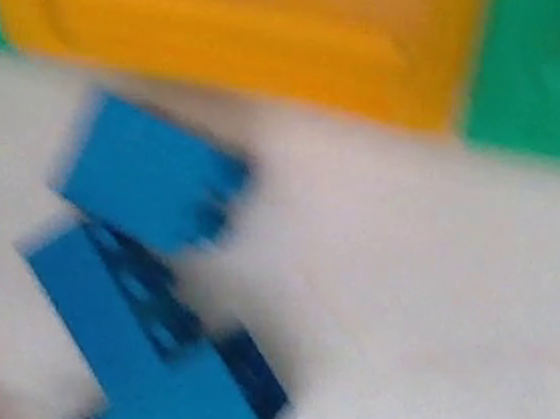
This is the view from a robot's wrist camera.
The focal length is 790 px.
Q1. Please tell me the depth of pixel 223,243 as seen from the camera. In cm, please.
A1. about 24.1 cm

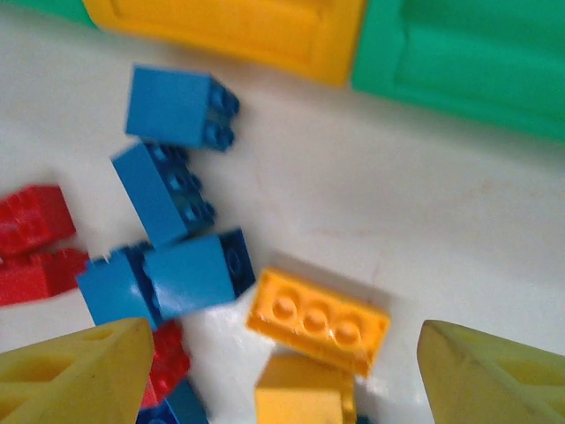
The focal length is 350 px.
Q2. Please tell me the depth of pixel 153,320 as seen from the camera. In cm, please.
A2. about 16.0 cm

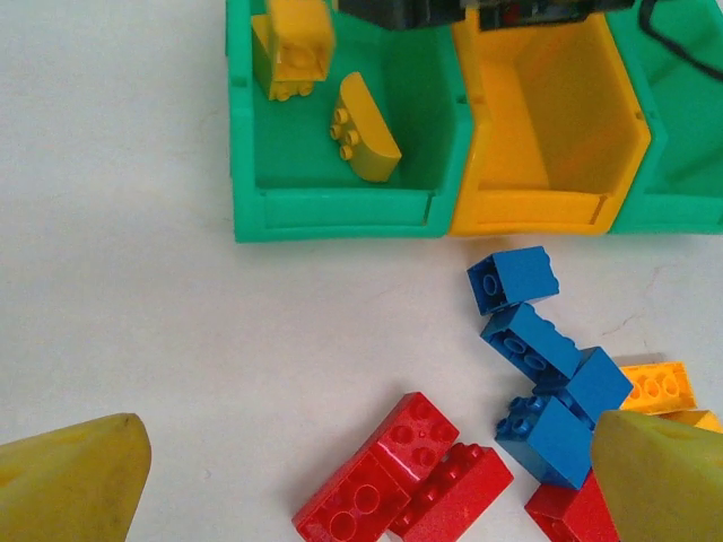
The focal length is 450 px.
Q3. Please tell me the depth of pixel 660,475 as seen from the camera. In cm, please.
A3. about 7.2 cm

